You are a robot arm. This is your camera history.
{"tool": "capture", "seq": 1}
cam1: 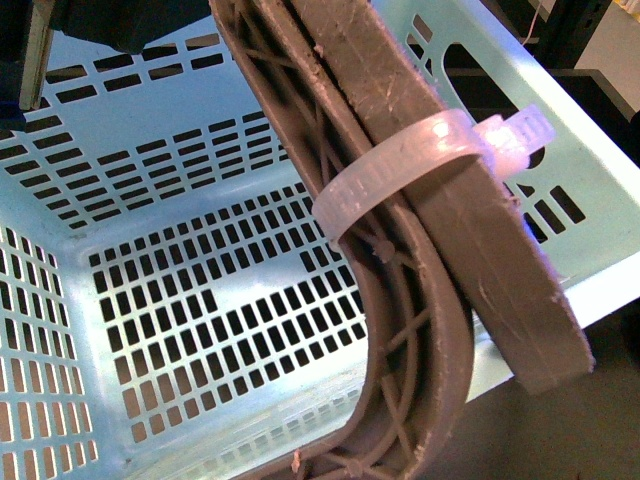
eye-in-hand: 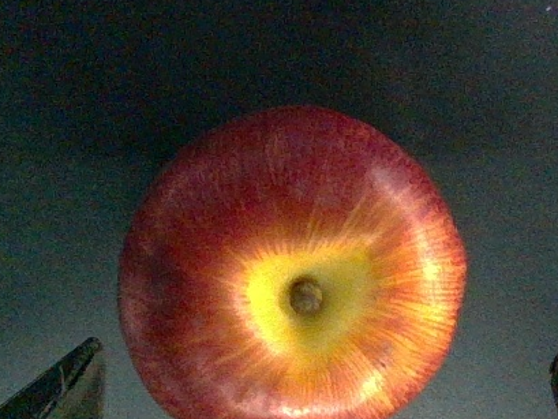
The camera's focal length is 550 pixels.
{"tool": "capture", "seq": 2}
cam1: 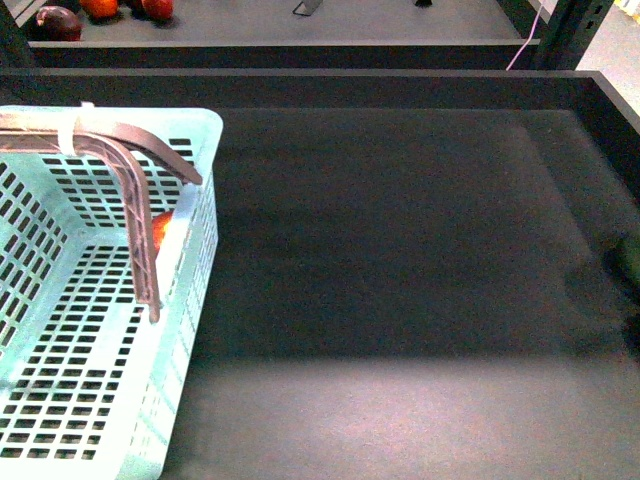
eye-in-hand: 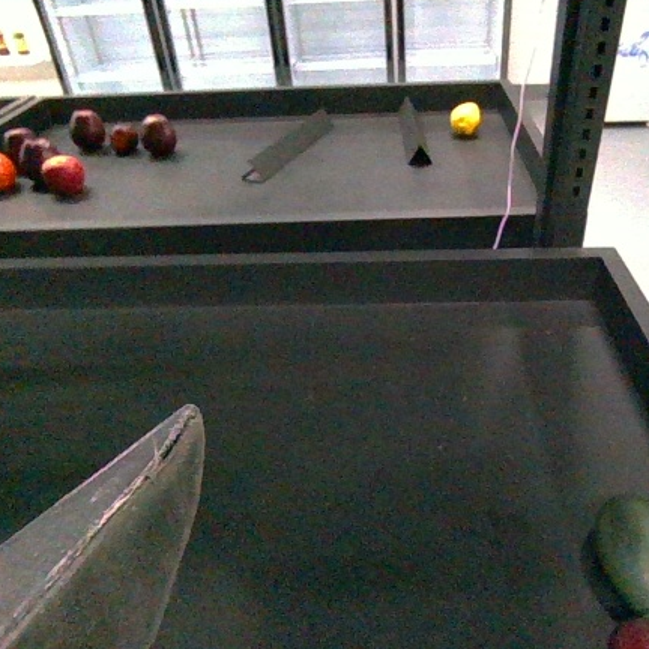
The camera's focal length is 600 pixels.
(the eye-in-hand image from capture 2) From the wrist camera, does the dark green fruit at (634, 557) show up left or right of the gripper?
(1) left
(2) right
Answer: 2
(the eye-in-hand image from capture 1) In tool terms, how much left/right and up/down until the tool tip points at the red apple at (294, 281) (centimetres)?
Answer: 0.6cm to the left; 1.3cm up
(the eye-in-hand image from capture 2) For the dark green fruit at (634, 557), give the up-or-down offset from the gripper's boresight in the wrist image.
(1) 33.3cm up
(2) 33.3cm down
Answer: 2
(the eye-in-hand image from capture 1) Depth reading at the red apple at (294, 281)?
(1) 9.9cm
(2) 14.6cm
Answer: 1
